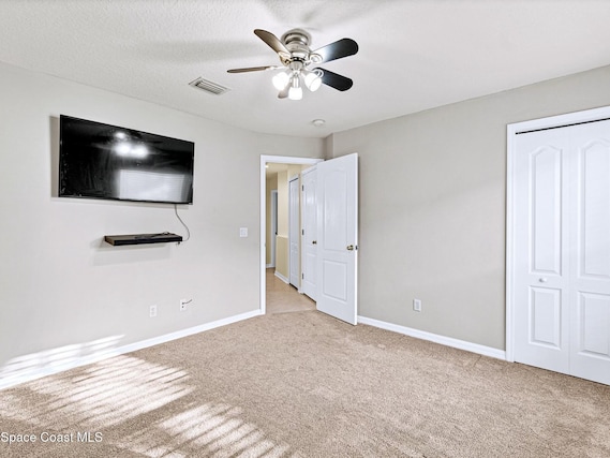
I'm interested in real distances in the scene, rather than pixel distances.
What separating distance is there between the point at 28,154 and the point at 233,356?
2433mm

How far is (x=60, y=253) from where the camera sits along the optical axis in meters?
2.64

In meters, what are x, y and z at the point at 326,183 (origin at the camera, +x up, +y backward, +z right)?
(0.62, -4.32, 0.29)

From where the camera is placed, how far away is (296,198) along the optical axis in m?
6.02

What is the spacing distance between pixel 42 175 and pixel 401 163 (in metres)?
3.49

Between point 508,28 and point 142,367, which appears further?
point 142,367

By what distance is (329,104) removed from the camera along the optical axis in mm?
3256

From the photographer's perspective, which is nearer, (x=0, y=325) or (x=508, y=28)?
(x=508, y=28)

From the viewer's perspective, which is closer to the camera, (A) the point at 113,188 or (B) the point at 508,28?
(B) the point at 508,28

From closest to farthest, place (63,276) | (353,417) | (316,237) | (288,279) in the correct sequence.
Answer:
1. (353,417)
2. (63,276)
3. (316,237)
4. (288,279)

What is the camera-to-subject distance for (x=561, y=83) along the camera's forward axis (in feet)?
8.81

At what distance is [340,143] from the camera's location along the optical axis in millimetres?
4266

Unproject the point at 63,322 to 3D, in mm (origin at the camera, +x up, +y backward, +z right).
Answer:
(-806, -2664, -2087)

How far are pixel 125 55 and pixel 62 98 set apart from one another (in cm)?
85

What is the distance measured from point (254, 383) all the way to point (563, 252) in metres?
2.80

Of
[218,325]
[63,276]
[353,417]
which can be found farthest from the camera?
[218,325]

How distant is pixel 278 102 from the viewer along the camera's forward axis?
318 centimetres

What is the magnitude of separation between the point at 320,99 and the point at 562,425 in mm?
3146

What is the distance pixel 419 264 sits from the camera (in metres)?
3.52

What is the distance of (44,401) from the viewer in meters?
2.20

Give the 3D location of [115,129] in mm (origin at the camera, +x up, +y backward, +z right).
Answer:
(923, -2856, -1757)

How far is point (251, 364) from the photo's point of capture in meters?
2.83

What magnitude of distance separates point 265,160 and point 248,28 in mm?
2369
